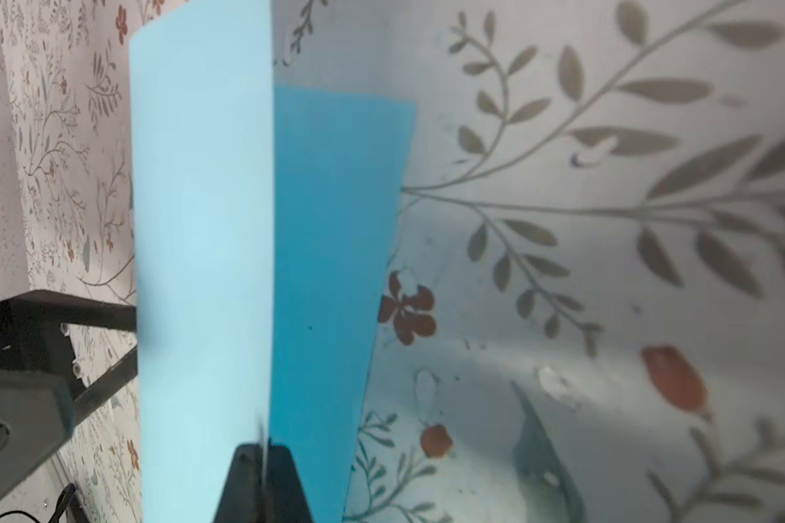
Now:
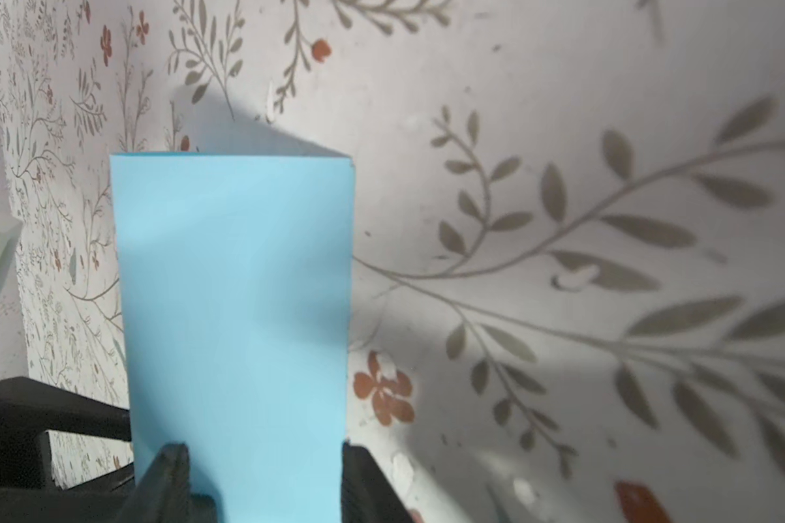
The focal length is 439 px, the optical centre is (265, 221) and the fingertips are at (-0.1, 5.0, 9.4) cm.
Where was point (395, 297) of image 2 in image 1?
[415, 211]
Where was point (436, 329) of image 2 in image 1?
[458, 235]
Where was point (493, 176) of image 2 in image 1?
[510, 70]
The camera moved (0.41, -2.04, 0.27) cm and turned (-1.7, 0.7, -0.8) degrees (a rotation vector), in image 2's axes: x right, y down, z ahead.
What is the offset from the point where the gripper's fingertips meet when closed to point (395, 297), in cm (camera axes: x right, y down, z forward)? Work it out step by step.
Same point in image 1: (415, 211)
Lens distortion: small
With the camera's turn undone = (415, 211) rotated by (1.7, -0.7, 0.8) degrees = (409, 200)
Shift in y = 200 - 297 = -97 px
Pixels from centre = 200 - 221 = -21 px
Depth = (focal length * move down - pixels from centre * move ahead) / shift = (439 * (-2.04) - (-21) * 0.27) / (-97) = (-895.56 - (-5.67)) / (-97) = -889.89 / (-97) = 9.2 cm
Right of the camera = (x - centre x) * depth / focal length = (395 - 265) * 9.2 / 439 = 2.7 cm
Down from the camera = (y - centre y) * depth / focal length = (297 - 221) * 9.2 / 439 = 1.6 cm
Offset = (right, down, depth) - fingertips = (2.7, 1.6, 9.2) - (-0.1, 5.0, 9.4) = (2.8, -3.4, -0.2) cm
Is that point where the fingertips would close? no
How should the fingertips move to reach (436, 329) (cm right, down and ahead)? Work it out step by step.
Same point in image 1: (458, 235)
Lens distortion: small
With the camera's turn undone = (458, 235) rotated by (1.7, -0.7, 0.8) degrees = (451, 225)
Shift in y = 225 - 329 = -104 px
Pixels from centre = 225 - 221 = 4 px
Depth = (focal length * move down - pixels from centre * move ahead) / shift = (439 * (-2.04) - 4 * 0.27) / (-104) = (-895.56 - 1.08) / (-104) = -896.64 / (-104) = 8.6 cm
Right of the camera = (x - centre x) * depth / focal length = (436 - 265) * 8.6 / 439 = 3.3 cm
Down from the camera = (y - centre y) * depth / focal length = (329 - 221) * 8.6 / 439 = 2.1 cm
Offset = (right, down, depth) - fingertips = (3.3, 2.1, 8.6) - (-0.1, 5.0, 9.4) = (3.4, -2.9, -0.8) cm
Is that point where the fingertips would close? no
